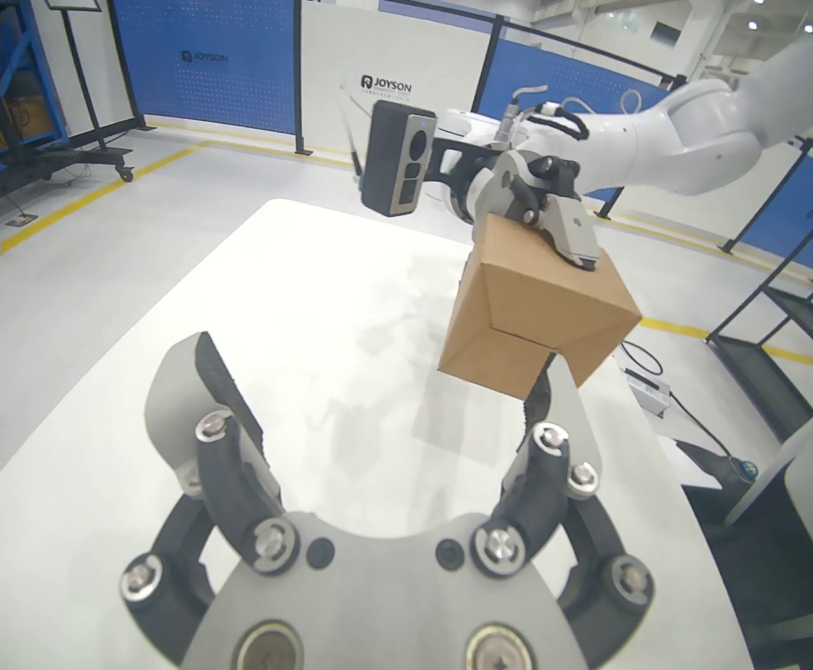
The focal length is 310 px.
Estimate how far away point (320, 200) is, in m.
2.043
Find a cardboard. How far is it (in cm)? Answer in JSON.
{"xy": [523, 306], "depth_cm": 15.2}
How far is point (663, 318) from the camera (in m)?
1.729
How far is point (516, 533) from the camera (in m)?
0.057
